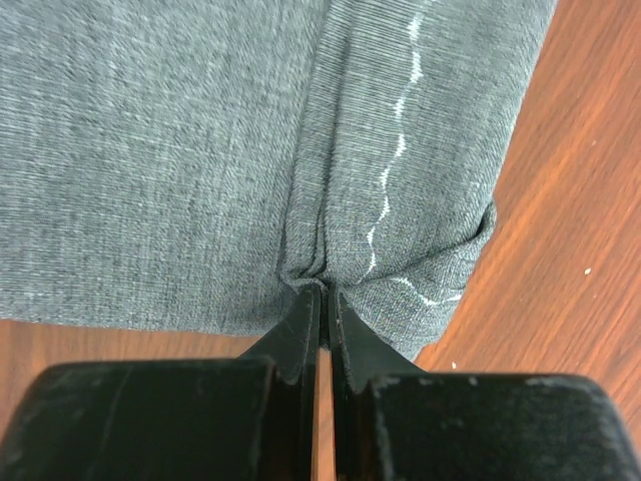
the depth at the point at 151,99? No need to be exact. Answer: about 119 mm
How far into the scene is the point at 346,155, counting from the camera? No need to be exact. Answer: about 136 mm
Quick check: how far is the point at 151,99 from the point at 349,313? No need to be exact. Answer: about 87 mm
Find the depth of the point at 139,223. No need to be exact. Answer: about 130 mm
